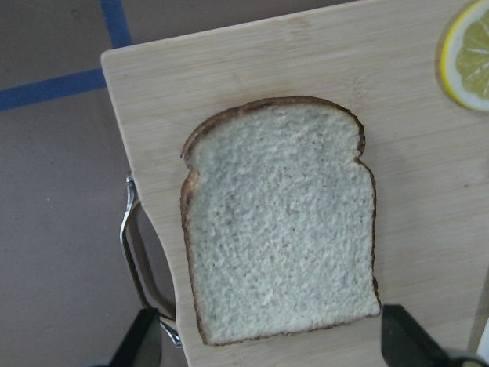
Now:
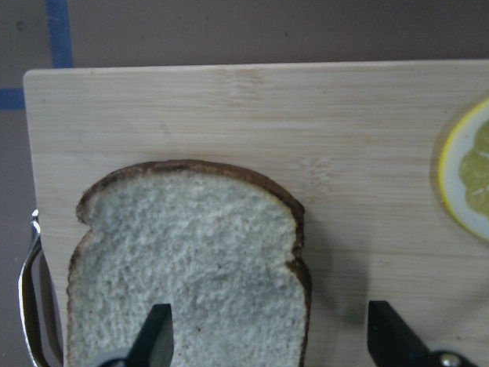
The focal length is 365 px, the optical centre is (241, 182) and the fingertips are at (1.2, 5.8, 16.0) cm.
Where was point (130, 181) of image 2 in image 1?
[226, 125]
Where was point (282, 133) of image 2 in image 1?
[329, 63]
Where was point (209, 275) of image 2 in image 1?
[298, 184]
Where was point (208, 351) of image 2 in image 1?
[303, 243]
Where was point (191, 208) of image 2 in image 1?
[277, 135]
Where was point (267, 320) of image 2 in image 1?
[345, 206]
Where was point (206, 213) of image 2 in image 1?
[288, 137]
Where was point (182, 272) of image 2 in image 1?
[276, 188]
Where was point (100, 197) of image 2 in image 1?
[203, 144]
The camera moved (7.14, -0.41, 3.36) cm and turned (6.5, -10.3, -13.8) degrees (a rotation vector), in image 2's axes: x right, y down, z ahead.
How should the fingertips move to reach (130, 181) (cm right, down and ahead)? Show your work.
Same point in image 1: (226, 125)
Lens distortion: small
Corrected for the turn = (226, 125) rotated by (-6.5, 10.3, 13.8) degrees = (300, 172)
Disparity in x = 300 - 130 = 170 px
Pixels from centre = 300 - 241 = 59 px
Depth = (focal length × move right - pixels from centre × move ahead) / disparity = (365 × 7.14 - 59 × 3.36) / 170 = (2606.1 - 198.24) / 170 = 2407.86 / 170 = 14.2 cm
Right of the camera = (x - centre x) × depth / focal length = (130 - 241) × 14.2 / 365 = -4.3 cm
Down from the camera = (y - centre y) × depth / focal length = (181 - 182) × 14.2 / 365 = 0.0 cm
Offset = (right, down, depth) - fingertips = (-4.3, 0.0, 14.2) - (1.2, 5.8, 16.0) = (-5.5, -5.8, -1.8) cm
If I closed now, would that point be between the fingertips? no
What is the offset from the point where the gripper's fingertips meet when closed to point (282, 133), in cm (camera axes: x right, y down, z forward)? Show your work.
Same point in image 1: (329, 63)
Lens distortion: small
Corrected for the turn = (329, 63) rotated by (-6.5, 10.3, 13.8) degrees = (421, 134)
Disparity in x = 421 - 282 = 139 px
Pixels from centre = 421 - 241 = 180 px
Depth = (focal length × move right - pixels from centre × move ahead) / disparity = (365 × 7.14 - 180 × 3.36) / 139 = (2606.1 - 604.8) / 139 = 2001.3 / 139 = 14.4 cm
Right of the camera = (x - centre x) × depth / focal length = (282 - 241) × 14.4 / 365 = 1.6 cm
Down from the camera = (y - centre y) × depth / focal length = (133 - 182) × 14.4 / 365 = -1.9 cm
Offset = (right, down, depth) - fingertips = (1.6, -1.9, 14.4) - (1.2, 5.8, 16.0) = (0.4, -7.7, -1.6) cm
If I closed now, would that point be between the fingertips? no
